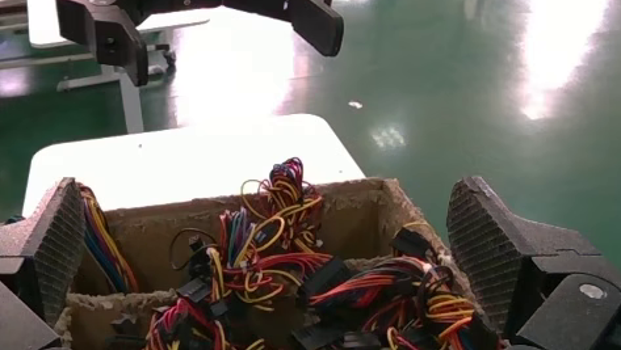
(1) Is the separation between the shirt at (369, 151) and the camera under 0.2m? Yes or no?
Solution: Can't see any shirt.
(2) Find the box and give the pixel.
Solution: (175, 222)
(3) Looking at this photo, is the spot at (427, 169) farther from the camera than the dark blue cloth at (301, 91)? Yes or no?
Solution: No dark blue cloth in this image.
(4) Camera-to-spot at (495, 81) range?
Solution: 2.91m.
